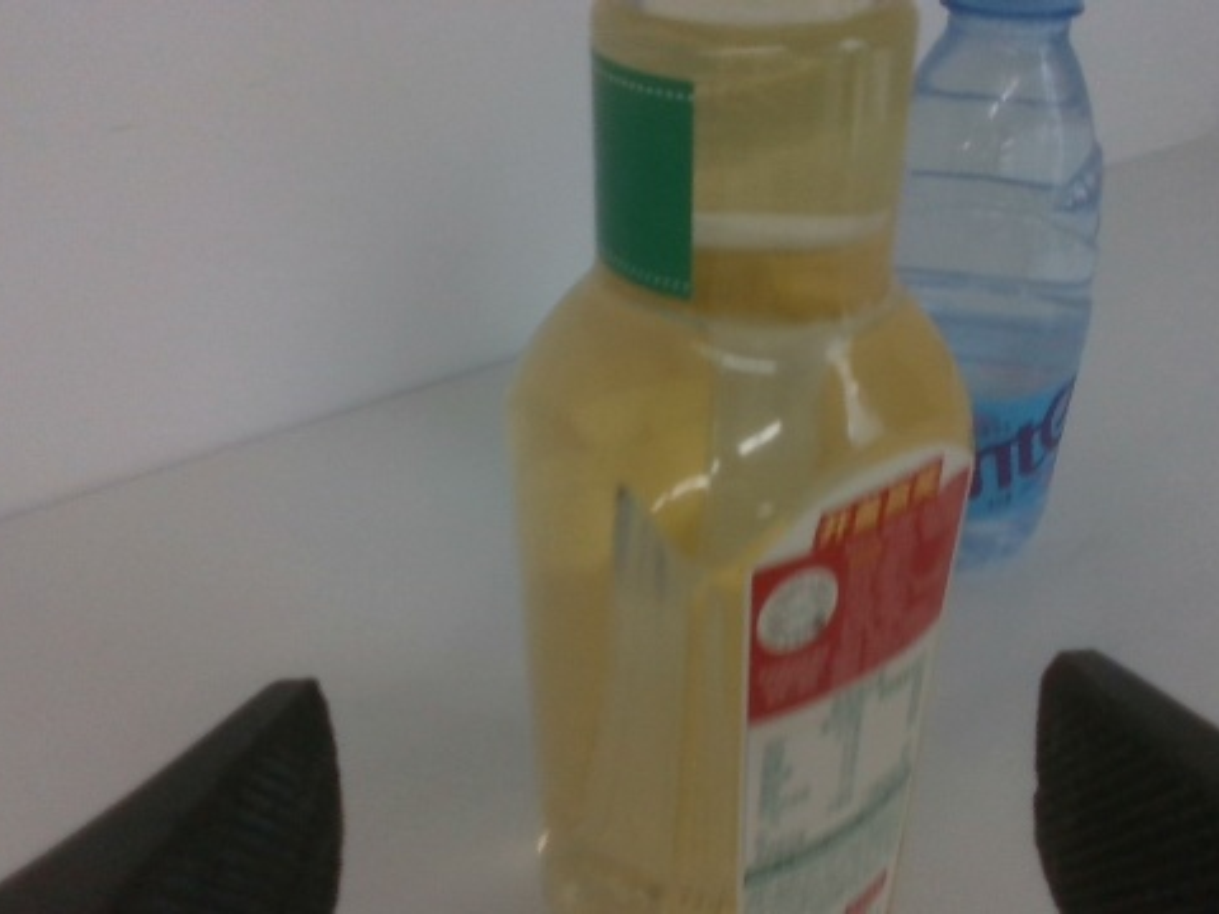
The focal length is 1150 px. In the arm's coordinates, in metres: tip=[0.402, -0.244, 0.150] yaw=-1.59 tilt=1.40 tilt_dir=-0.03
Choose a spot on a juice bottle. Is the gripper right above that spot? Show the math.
Juice bottle: pixel (732, 559)
Spot straight below the gripper: below the image
Offset right in the image ≈ 0.008 m
Offset up in the image ≈ 0.049 m
Image right, in the arm's axes = (cos(yaw), sin(yaw)) = (cos(-1.59), sin(-1.59)) = (-0.019, -1.000)
Image up, in the arm's axes = (-sin(yaw), cos(yaw)) = (1.000, -0.019)
Move = offset right × image right + offset up × image up = 0.008 × (-0.019, -1.000) + 0.049 × (1.000, -0.019) = (0.049, -0.009) m
Target = tip + move = (0.402, -0.244) + (0.049, -0.009) = (0.451, -0.253) m
Distance to move = √(0.049² + (-0.009)²) = 0.050 m
Lined up (within 0.02 m)? 0.050 ≥ 0.02, so no
